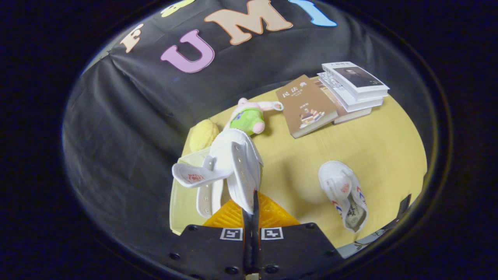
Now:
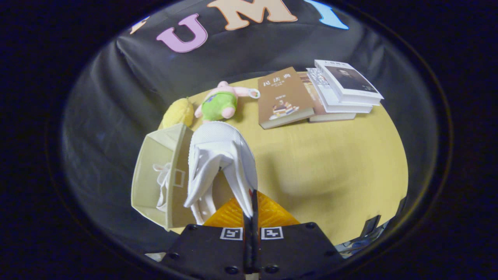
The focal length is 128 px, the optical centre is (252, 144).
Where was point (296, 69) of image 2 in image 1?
[308, 76]
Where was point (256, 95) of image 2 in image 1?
[280, 107]
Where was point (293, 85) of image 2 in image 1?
[312, 92]
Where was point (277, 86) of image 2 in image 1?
[297, 95]
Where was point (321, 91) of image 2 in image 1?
[337, 93]
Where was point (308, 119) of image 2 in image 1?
[333, 122]
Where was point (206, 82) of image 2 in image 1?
[224, 100]
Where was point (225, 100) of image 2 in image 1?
[253, 116]
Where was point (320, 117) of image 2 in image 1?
[342, 118]
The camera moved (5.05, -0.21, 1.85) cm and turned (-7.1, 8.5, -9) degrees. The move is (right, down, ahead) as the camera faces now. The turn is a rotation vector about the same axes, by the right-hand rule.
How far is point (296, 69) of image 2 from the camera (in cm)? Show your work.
Match in image 1: (308, 76)
Lens distortion: too large to triangulate
Depth by eye ≈ 55.4 cm
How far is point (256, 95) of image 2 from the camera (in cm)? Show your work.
Match in image 1: (280, 107)
Lens distortion: too large to triangulate
Depth by eye ≈ 41.5 cm
